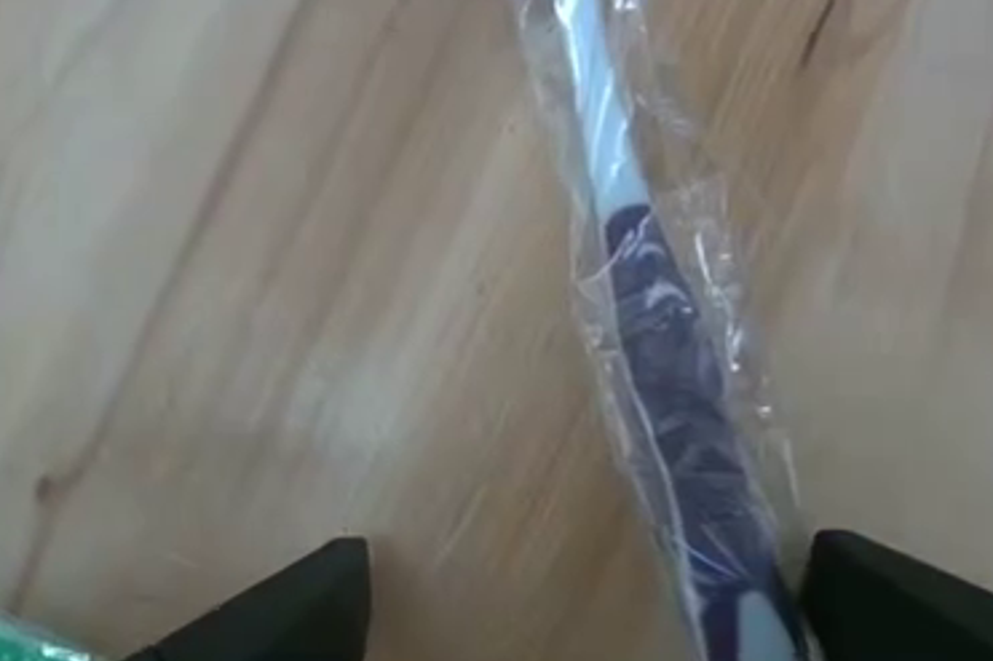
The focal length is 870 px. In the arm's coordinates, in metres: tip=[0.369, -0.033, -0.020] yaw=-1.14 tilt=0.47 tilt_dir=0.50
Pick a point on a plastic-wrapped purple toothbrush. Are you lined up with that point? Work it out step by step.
Plastic-wrapped purple toothbrush: pixel (678, 408)
Going straight down, the gripper lands at: (605, 565)
Gap right in the picture ≈ 0.008 m
Gap up in the picture ≈ 0.018 m
Picture right, in the arm's axes = (cos(yaw), sin(yaw)) = (cos(-1.14), sin(-1.14)) = (0.418, -0.909)
Picture up, in the arm's axes = (-sin(yaw), cos(yaw)) = (0.909, 0.418)
Move = gap right × picture right + gap up × picture up = 0.008 × (0.418, -0.909) + 0.018 × (0.909, 0.418) = (0.020, 0.000) m
Target = tip + move = (0.369, -0.033) + (0.020, 0.000) = (0.389, -0.033) m
Distance to move = √(0.020² + 0.000²) = 0.02000 m
Lined up (within 0.02 m)? 0.02000 ≥ 0.02, so no
